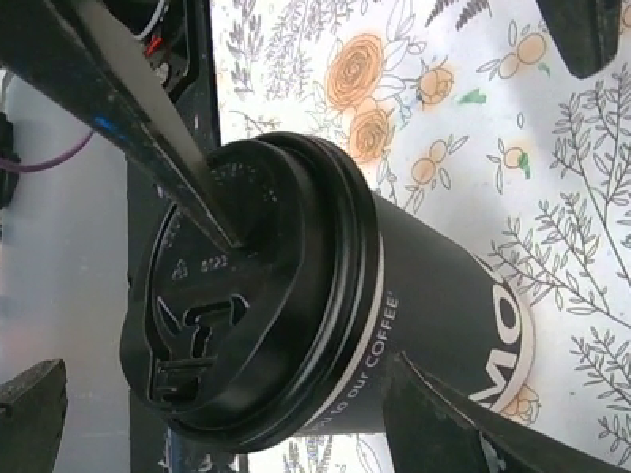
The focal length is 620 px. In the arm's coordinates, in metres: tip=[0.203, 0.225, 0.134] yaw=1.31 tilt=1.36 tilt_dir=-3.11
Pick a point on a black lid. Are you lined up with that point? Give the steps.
Black lid: pixel (223, 328)
Spot straight below the gripper: (224, 374)
Error right in the picture ≈ -0.006 m
Error up in the picture ≈ 0.014 m
Picture right, in the arm's axes = (cos(yaw), sin(yaw)) = (cos(1.31), sin(1.31)) = (0.258, 0.966)
Picture up, in the arm's axes = (-sin(yaw), cos(yaw)) = (-0.966, 0.258)
Move = error right * picture right + error up * picture up = -0.006 * (0.258, 0.966) + 0.014 * (-0.966, 0.258) = (-0.015, -0.002) m
Target = tip + move = (0.203, 0.225) + (-0.015, -0.002) = (0.188, 0.223) m
Distance to move = sqrt((-0.015)^2 + (-0.002)^2) = 0.015 m
Lined up (within 0.02 m)? 0.015 < 0.02, so yes
